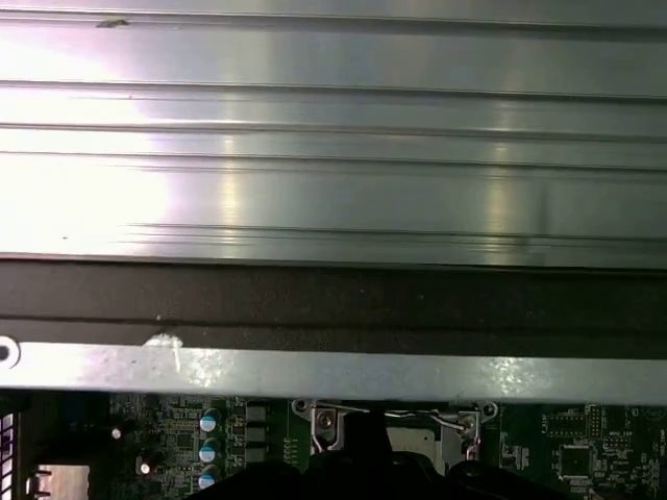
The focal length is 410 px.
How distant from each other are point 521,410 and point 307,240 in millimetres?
144

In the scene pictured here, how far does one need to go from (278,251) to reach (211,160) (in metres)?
0.065

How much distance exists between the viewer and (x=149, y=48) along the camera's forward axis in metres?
0.230

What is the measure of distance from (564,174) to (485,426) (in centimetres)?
14.3

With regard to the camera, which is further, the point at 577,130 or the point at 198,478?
the point at 577,130

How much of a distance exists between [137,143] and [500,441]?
25.4 centimetres

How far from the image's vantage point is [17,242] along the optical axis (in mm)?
237

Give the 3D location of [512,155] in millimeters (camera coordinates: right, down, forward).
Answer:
(101, -56, 231)

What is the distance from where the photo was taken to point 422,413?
0.201 m

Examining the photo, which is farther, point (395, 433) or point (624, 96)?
point (624, 96)

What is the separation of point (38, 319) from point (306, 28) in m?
0.219

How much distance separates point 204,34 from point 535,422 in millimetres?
272

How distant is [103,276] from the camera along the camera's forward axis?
5.8cm

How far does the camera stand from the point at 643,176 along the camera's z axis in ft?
0.733

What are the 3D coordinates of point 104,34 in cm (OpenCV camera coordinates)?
(-12.8, -12.5, 23.0)

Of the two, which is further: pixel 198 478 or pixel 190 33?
pixel 190 33

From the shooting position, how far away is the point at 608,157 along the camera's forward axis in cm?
22.7

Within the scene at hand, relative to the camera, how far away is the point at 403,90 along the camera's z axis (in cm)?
23.1

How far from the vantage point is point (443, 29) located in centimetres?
22.5

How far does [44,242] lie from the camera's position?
0.237 m

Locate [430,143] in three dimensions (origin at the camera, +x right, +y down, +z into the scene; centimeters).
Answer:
(5.6, -6.4, 23.4)
